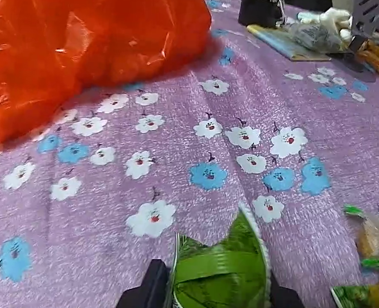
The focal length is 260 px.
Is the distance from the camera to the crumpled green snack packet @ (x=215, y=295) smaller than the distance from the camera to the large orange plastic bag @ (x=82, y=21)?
yes
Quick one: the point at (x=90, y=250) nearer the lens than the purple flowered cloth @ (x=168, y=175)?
yes
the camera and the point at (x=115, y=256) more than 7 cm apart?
yes
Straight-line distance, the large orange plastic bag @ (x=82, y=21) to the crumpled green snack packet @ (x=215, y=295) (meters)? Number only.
0.201
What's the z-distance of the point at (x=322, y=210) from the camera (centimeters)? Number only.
14.0
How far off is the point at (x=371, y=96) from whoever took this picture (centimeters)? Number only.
26.2
